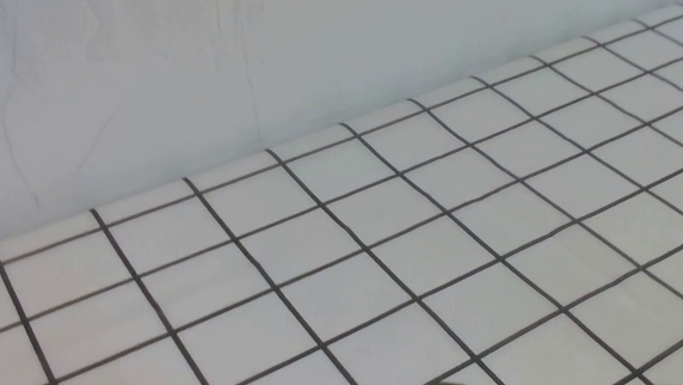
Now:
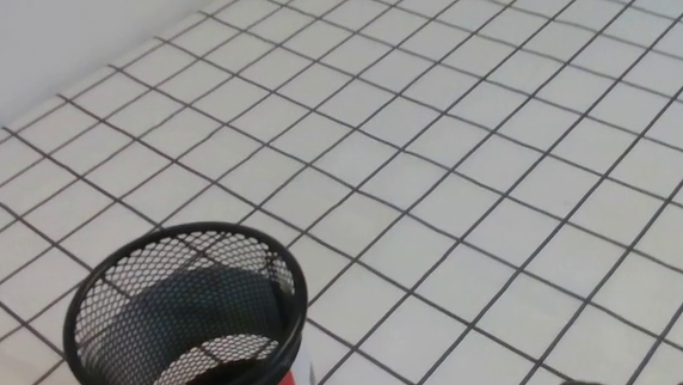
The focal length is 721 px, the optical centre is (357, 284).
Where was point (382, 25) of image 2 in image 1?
out of view
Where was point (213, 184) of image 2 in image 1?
[562, 315]
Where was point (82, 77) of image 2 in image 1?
[378, 112]
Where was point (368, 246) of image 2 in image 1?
out of view
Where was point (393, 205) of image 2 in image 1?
out of view
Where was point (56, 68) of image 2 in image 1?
[353, 95]
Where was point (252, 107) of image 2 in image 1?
[615, 207]
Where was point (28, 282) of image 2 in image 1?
out of view
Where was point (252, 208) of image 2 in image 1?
[629, 374]
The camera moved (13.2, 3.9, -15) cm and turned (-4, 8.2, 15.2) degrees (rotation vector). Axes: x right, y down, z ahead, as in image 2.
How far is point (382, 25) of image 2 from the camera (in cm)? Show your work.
In image 1: out of view, so can't triangulate
Depth by eye ≈ 57.3 cm
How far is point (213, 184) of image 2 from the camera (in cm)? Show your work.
In image 1: (562, 315)
Lens distortion: small
Corrected for the turn = (562, 315) rotated by (4, -8.2, -15.2) degrees = (450, 225)
Shift in x = 450 - 213 = 237 px
Pixels from centre = 450 - 357 = 93 px
Depth = (focal length · move right - pixels from centre · move ahead) / shift = (721 · 13.2 - 93 · (-15)) / 237 = (9517.2 - (-1395)) / 237 = 10912.2 / 237 = 46.0 cm
